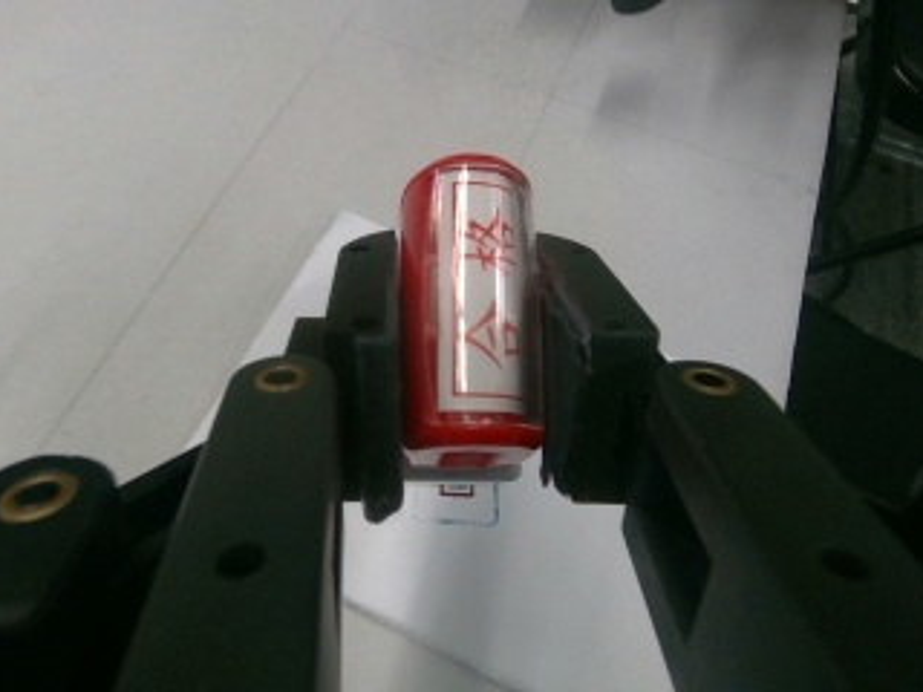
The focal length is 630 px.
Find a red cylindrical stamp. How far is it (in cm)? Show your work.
Pixel: (471, 324)
Edges: (464, 156), (474, 465)
Size in pixels = √((474 − 464)² + (465 − 156)²) = 309 px
Physical size ≈ 5.1 cm
Distance = focal length × physical size / size in pixels = 630 × 5.1 / 309 = 10.4 cm
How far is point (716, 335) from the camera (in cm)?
20.3
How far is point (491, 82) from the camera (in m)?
0.250
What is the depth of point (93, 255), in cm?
20.3
